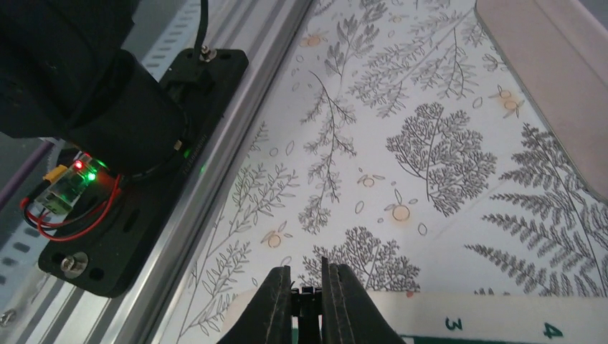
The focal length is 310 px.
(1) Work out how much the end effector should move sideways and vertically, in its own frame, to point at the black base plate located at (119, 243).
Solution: Left 0.117 metres / down 0.046 metres.
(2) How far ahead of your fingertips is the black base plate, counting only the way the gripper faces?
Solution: About 0.075 metres.
